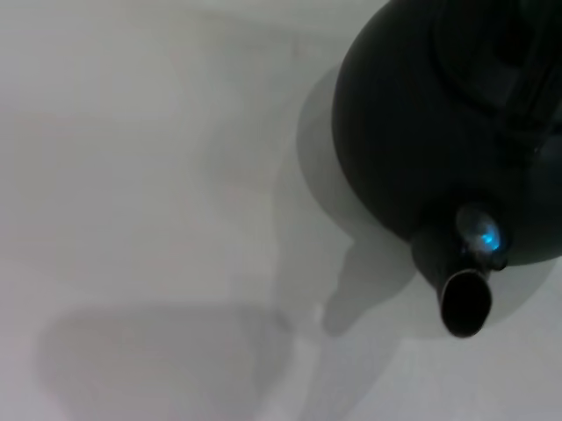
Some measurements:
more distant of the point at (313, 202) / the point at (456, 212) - The point at (313, 202).
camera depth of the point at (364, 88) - 8.1 inches.
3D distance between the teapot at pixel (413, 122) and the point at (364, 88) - 1.0 inches.
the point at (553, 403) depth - 8.4 inches.
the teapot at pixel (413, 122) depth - 7.5 inches.
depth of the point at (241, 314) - 9.0 inches.
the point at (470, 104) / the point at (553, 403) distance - 4.9 inches.
